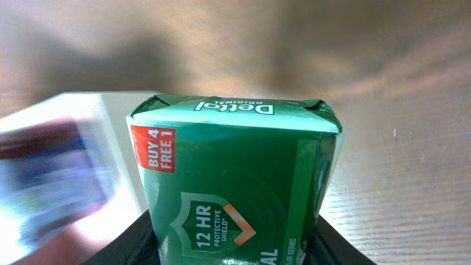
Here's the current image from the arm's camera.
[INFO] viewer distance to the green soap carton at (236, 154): 2 inches.
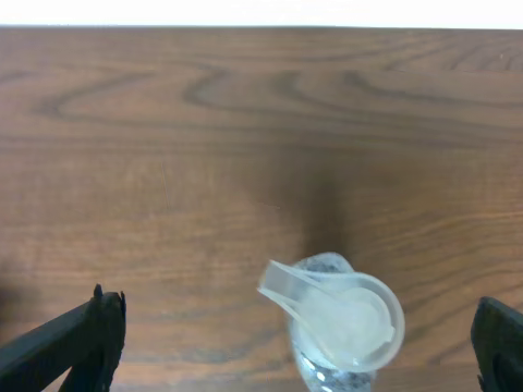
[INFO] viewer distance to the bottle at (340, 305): 5 inches.
